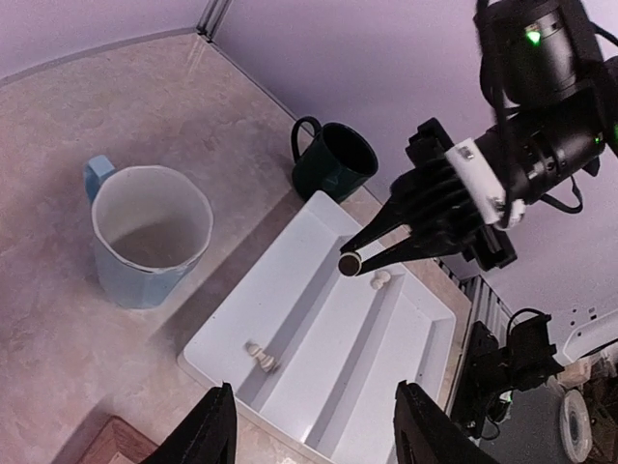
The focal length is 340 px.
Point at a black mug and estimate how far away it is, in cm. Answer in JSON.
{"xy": [335, 164], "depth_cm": 39.9}
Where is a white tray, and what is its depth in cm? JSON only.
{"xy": [346, 340], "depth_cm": 36.9}
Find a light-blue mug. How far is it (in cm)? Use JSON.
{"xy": [153, 221], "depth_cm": 26.7}
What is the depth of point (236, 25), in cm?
57.4
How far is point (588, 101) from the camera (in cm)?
15.4
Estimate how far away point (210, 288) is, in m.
0.321
